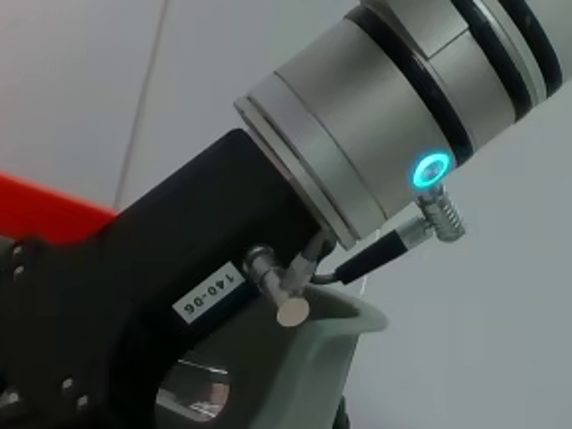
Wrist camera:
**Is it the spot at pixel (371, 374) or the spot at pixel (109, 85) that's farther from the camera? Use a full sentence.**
Checking the spot at pixel (371, 374) against the spot at pixel (109, 85), the farther from the camera turns out to be the spot at pixel (371, 374).

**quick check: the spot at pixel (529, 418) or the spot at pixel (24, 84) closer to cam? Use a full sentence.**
Out of the spot at pixel (529, 418) and the spot at pixel (24, 84), closest to the camera is the spot at pixel (24, 84).

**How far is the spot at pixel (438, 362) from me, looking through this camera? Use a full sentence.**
The depth at the spot at pixel (438, 362) is 40.1 inches.

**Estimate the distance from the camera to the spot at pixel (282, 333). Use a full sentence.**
Seen from the camera, the spot at pixel (282, 333) lies at a depth of 17.2 inches.

